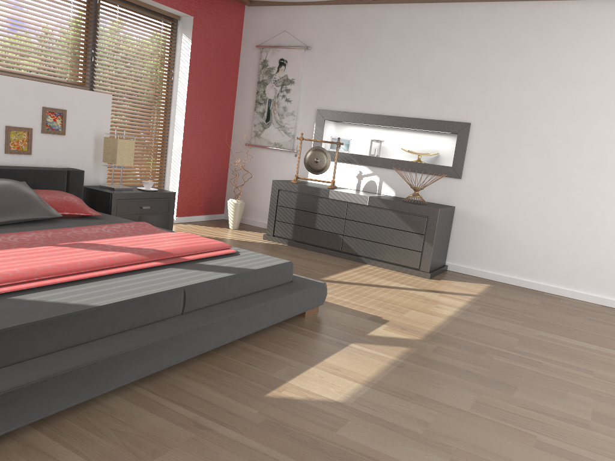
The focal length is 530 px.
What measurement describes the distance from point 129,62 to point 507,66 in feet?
11.2

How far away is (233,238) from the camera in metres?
5.25

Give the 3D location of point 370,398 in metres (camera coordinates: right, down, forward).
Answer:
(0.26, 0.69, 2.20)

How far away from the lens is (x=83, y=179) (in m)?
4.25

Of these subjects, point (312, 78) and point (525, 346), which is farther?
point (312, 78)

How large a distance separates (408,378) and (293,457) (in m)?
0.89

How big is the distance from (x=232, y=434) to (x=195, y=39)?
179 inches

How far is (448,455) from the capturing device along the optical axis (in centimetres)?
184

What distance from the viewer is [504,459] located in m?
1.86

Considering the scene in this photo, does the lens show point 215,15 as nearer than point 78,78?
No

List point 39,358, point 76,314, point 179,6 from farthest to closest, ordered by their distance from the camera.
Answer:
point 179,6 > point 76,314 > point 39,358

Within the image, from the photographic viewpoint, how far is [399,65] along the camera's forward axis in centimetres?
512

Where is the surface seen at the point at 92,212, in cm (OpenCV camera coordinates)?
(-147, -12, 364)

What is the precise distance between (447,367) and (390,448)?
888mm

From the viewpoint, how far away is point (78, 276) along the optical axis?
7.32 ft

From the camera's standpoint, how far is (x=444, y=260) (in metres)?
4.92

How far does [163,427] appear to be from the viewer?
1788 millimetres

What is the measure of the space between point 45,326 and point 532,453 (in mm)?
1762

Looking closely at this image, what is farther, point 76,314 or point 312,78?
point 312,78

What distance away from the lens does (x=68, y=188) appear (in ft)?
13.6

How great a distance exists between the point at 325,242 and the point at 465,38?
7.35 ft

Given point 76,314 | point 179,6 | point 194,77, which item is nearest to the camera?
point 76,314

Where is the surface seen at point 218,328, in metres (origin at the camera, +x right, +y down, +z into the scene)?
(-0.39, 0.43, 2.35)
